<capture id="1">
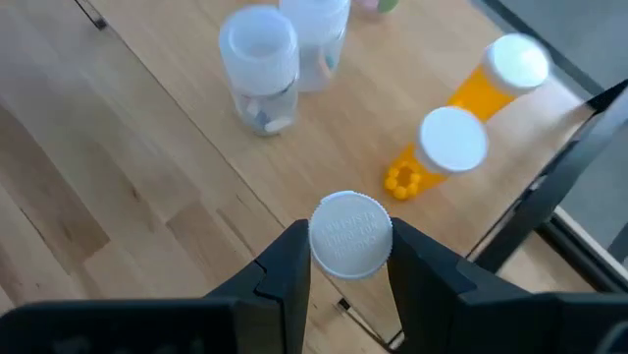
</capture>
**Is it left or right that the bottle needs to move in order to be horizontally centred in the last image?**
left

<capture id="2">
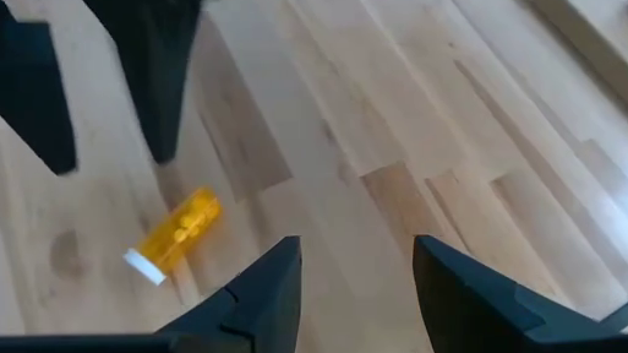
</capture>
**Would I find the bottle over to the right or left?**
left

